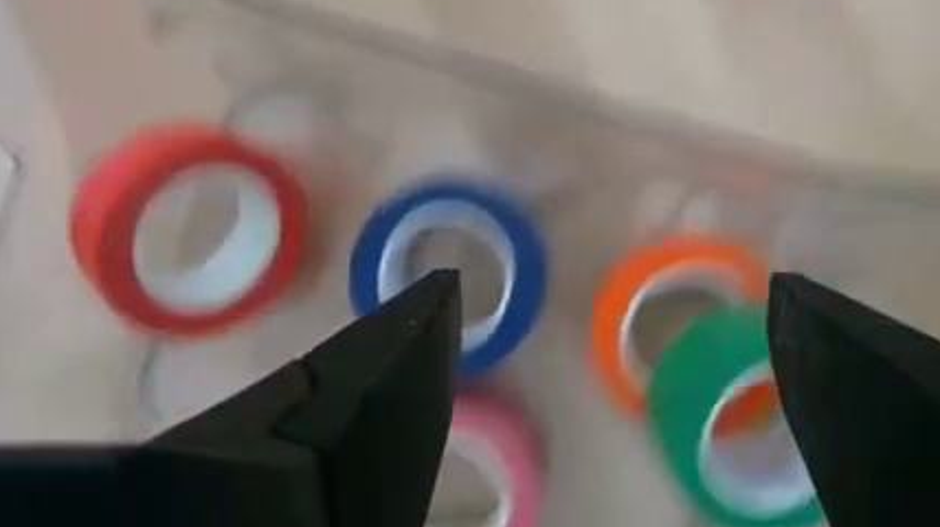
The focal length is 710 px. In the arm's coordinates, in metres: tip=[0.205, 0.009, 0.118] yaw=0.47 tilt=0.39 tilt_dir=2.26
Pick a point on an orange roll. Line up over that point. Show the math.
Orange roll: at (666, 312)
Going straight down, the gripper lands at: (620, 244)
Offset right in the image ≈ 0.015 m
Offset up in the image ≈ -0.020 m
Image right, in the arm's axes = (cos(yaw), sin(yaw)) = (cos(0.47), sin(0.47)) = (0.892, 0.453)
Image up, in the arm's axes = (-sin(yaw), cos(yaw)) = (-0.453, 0.892)
Move = offset right × image right + offset up × image up = 0.015 × (0.892, 0.453) + (-0.020) × (-0.453, 0.892) = (0.022, -0.011) m
Goal = tip + move = (0.205, 0.009) + (0.022, -0.011) = (0.227, -0.002) m
Length of the move = √(0.022² + (-0.011)²) = 0.025 m
Lined up to begin with (within 0.02 m)? 0.025 ≥ 0.02, so no
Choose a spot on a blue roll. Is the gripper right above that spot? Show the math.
Blue roll: at (519, 255)
Going straight down, the gripper lands at: (620, 244)
Offset right in the image ≈ -0.030 m
Offset up in the image ≈ -0.002 m
Image right, in the arm's axes = (cos(yaw), sin(yaw)) = (cos(0.47), sin(0.47)) = (0.892, 0.453)
Image up, in the arm's axes = (-sin(yaw), cos(yaw)) = (-0.453, 0.892)
Move = offset right × image right + offset up × image up = -0.030 × (0.892, 0.453) + (-0.002) × (-0.453, 0.892) = (-0.026, -0.015) m
Goal = tip + move = (0.205, 0.009) + (-0.026, -0.015) = (0.179, -0.006) m
Length of the move = √((-0.026)² + (-0.015)²) = 0.030 m
Lined up (within 0.02 m)? 0.030 ≥ 0.02, so no
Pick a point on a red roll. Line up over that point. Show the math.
Red roll: at (192, 225)
Going straight down, the gripper lands at: (620, 244)
Offset right in the image ≈ -0.151 m
Offset up in the image ≈ 0.006 m
Image right, in the arm's axes = (cos(yaw), sin(yaw)) = (cos(0.47), sin(0.47)) = (0.892, 0.453)
Image up, in the arm's axes = (-sin(yaw), cos(yaw)) = (-0.453, 0.892)
Move = offset right × image right + offset up × image up = -0.151 × (0.892, 0.453) + 0.006 × (-0.453, 0.892) = (-0.137, -0.063) m
Goal = tip + move = (0.205, 0.009) + (-0.137, -0.063) = (0.068, -0.054) m
Length of the move = √((-0.137)² + (-0.063)²) = 0.151 m
Lined up to begin with (within 0.02 m)? 0.151 ≥ 0.02, so no
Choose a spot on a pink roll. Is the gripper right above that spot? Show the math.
Pink roll: at (466, 475)
Going straight down, the gripper lands at: (620, 244)
Offset right in the image ≈ -0.052 m
Offset up in the image ≈ -0.079 m
Image right, in the arm's axes = (cos(yaw), sin(yaw)) = (cos(0.47), sin(0.47)) = (0.892, 0.453)
Image up, in the arm's axes = (-sin(yaw), cos(yaw)) = (-0.453, 0.892)
Move = offset right × image right + offset up × image up = -0.052 × (0.892, 0.453) + (-0.079) × (-0.453, 0.892) = (-0.011, -0.094) m
Goal = tip + move = (0.205, 0.009) + (-0.011, -0.094) = (0.194, -0.085) m
Length of the move = √((-0.011)² + (-0.094)²) = 0.095 m
Lined up (within 0.02 m)? 0.095 ≥ 0.02, so no
